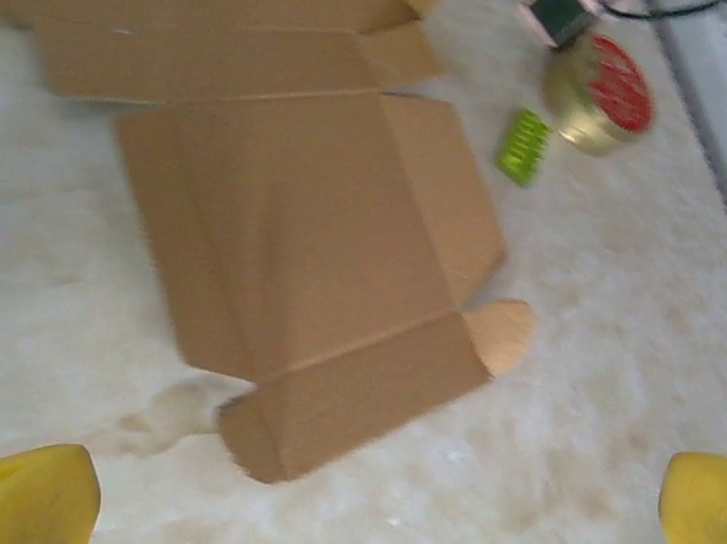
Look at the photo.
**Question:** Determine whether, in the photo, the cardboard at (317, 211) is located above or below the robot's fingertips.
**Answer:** above

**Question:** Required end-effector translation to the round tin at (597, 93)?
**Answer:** 17.6 centimetres to the right, 0.0 centimetres up, 40.5 centimetres forward

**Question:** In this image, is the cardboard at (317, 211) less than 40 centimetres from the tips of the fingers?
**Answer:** yes

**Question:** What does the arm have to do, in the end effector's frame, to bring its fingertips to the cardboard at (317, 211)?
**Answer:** 3.5 centimetres to the left, 4.3 centimetres down, 24.4 centimetres forward

